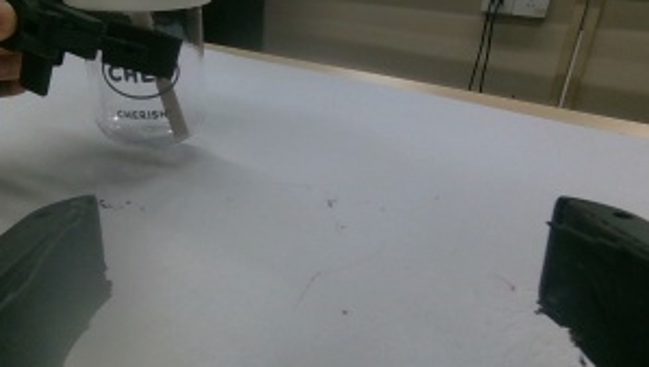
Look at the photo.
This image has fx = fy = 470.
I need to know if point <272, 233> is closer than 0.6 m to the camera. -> Yes.
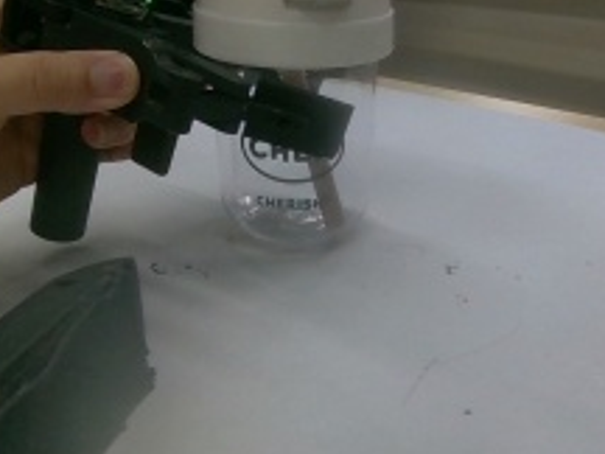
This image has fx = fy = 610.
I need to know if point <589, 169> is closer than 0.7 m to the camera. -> Yes.
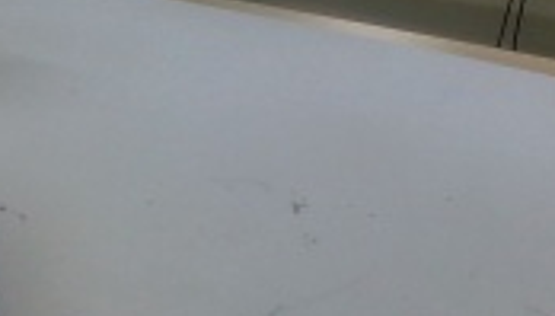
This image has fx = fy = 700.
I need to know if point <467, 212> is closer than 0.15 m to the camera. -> No.
